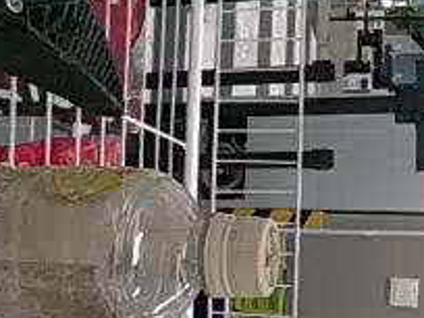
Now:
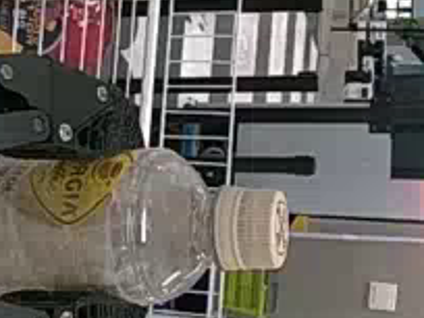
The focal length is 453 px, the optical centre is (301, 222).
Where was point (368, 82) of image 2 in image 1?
[368, 72]
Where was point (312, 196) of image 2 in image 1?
[330, 190]
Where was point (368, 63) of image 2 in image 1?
[367, 53]
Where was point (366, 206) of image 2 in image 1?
[384, 200]
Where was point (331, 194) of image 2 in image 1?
[347, 188]
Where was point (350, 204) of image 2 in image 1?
[367, 198]
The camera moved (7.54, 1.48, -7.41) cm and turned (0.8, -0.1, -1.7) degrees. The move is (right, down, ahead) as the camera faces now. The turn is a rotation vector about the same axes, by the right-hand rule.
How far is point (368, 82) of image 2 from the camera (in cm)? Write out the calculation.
In image 1: (368, 72)
Lens distortion: small
Corrected for the turn = (368, 72) rotated by (-0.8, 0.1, 1.7) degrees = (373, 81)
Shift in x = 373 - 368 = 5 px, too small to triangulate
Estimated depth ≈ 893.5 cm
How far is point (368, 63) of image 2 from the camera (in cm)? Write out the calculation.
In image 1: (367, 53)
Lens distortion: small
Corrected for the turn = (367, 53) rotated by (-0.8, 0.1, 1.7) degrees = (372, 62)
Shift in x = 372 - 368 = 4 px, too small to triangulate
Estimated depth ≈ 890.4 cm
